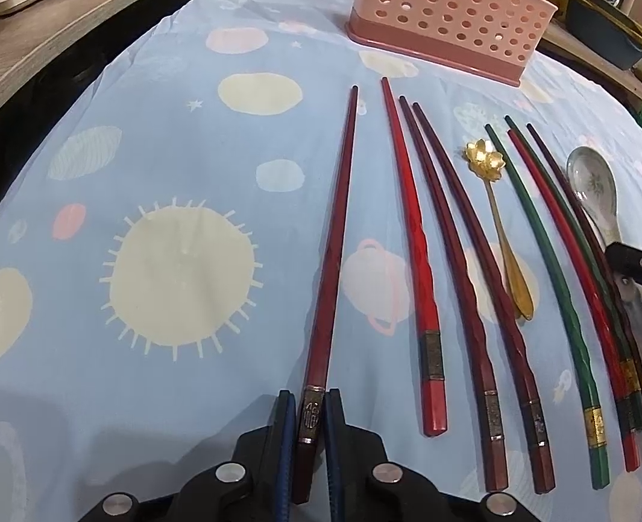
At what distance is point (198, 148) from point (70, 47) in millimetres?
187

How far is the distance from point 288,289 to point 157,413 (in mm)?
67

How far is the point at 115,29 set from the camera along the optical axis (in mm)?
268

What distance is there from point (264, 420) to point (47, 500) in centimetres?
8.7

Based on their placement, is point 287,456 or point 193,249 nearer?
point 287,456

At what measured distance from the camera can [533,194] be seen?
20.8 cm

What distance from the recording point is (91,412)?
10.3 cm

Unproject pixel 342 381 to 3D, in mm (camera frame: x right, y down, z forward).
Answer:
(8, 42, 125)

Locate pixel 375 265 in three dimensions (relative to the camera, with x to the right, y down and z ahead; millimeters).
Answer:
(23, 2, 155)

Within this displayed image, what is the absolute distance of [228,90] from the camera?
0.215 meters

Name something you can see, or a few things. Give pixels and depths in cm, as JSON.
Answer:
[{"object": "dark red chopstick", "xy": [331, 251], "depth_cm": 15.6}, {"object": "gold flower spoon", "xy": [495, 215], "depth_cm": 18.8}]

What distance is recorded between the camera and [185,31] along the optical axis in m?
0.266

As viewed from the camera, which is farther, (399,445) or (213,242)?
(213,242)

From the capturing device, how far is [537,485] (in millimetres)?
109

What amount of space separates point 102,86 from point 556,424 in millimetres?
335

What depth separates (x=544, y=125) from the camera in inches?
10.64

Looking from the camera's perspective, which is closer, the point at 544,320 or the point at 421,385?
the point at 421,385

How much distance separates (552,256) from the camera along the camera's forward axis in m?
0.175
